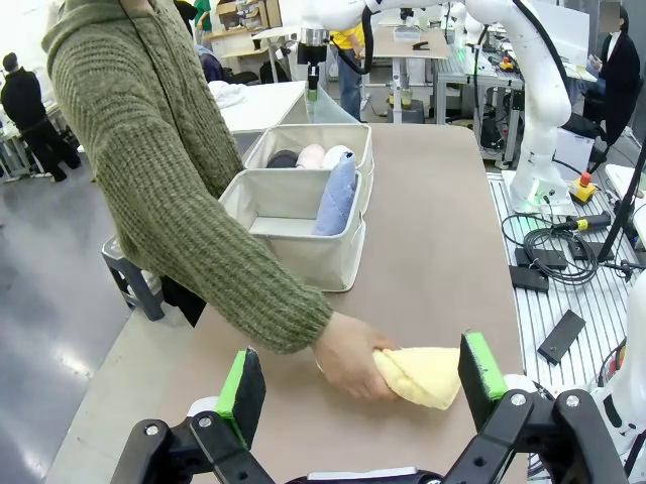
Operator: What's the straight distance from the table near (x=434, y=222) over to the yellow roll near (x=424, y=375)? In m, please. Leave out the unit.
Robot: 0.498
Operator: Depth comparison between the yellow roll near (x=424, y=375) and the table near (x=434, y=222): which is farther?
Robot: table
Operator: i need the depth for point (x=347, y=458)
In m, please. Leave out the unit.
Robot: 0.465
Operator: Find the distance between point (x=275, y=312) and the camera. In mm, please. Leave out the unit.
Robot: 458
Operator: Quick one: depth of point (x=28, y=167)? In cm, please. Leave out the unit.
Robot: 340.4
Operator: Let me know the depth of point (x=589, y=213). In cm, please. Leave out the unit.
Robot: 110.1
